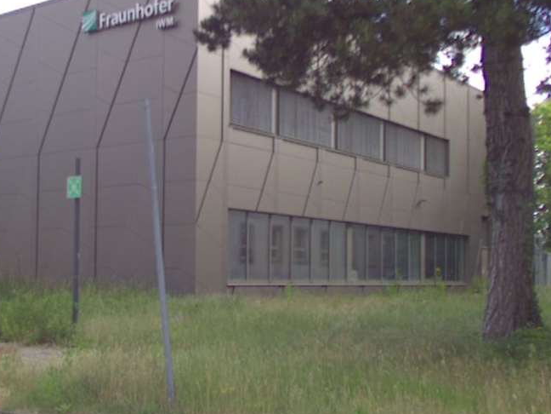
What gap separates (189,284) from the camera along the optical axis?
2349 cm

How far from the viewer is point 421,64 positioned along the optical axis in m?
10.2

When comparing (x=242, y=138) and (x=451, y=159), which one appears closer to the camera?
(x=242, y=138)

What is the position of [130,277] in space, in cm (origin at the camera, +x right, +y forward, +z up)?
(-430, 2473, -202)

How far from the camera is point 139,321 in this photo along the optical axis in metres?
16.0

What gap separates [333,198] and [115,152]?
8.40m

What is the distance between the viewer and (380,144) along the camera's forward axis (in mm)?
33708

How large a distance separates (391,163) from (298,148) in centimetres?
757

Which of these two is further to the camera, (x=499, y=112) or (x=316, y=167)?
(x=316, y=167)

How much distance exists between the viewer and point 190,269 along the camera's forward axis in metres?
23.6

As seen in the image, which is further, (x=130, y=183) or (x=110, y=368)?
(x=130, y=183)

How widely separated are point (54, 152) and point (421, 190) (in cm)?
1617

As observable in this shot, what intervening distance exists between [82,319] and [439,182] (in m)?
24.1

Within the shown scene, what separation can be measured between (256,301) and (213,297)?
1.21 m

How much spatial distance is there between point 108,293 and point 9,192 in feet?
32.0

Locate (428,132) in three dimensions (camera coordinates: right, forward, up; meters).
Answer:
(6.25, 37.04, 3.02)

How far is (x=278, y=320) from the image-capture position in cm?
2017

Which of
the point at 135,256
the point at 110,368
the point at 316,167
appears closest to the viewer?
the point at 110,368

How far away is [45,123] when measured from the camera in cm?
2717

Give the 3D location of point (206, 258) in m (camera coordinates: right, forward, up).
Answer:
(-1.98, 23.92, -1.42)

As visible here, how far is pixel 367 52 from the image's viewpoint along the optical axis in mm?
10503

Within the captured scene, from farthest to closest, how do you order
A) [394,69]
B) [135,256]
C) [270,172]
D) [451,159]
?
[451,159]
[270,172]
[135,256]
[394,69]

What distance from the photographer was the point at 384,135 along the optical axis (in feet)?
112
